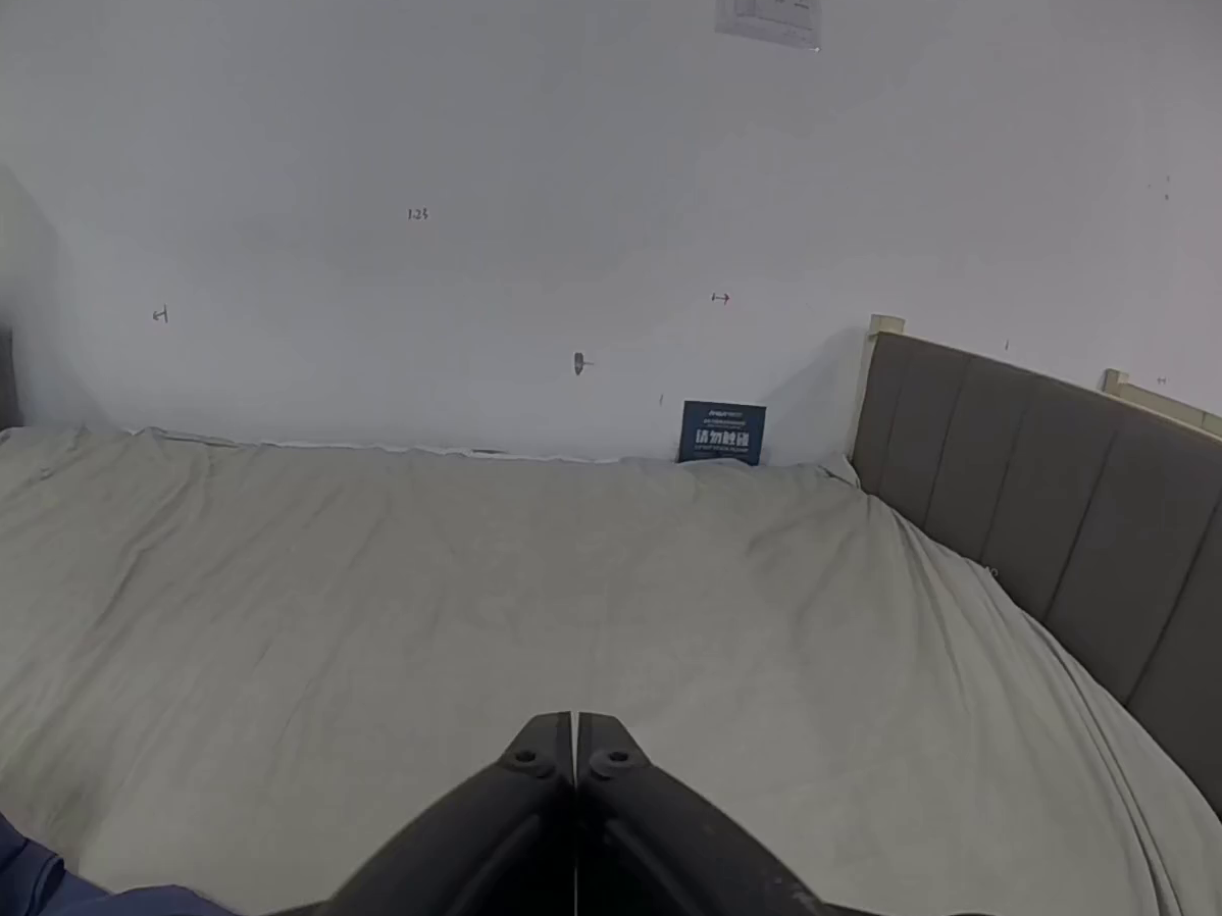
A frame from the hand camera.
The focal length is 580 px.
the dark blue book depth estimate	46.8 inches
